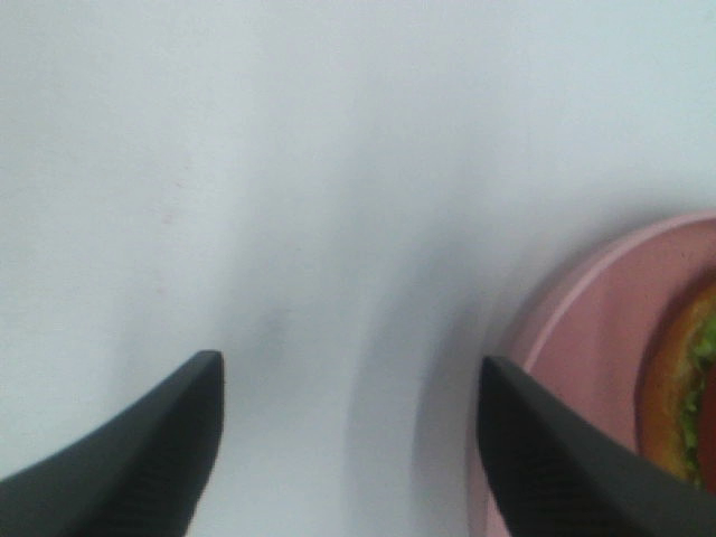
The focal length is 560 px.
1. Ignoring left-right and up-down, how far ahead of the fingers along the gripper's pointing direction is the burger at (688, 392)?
52 mm
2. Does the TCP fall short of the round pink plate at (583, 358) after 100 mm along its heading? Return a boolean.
false
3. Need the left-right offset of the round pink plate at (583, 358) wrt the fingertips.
right 77 mm
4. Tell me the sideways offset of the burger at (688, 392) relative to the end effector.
right 109 mm
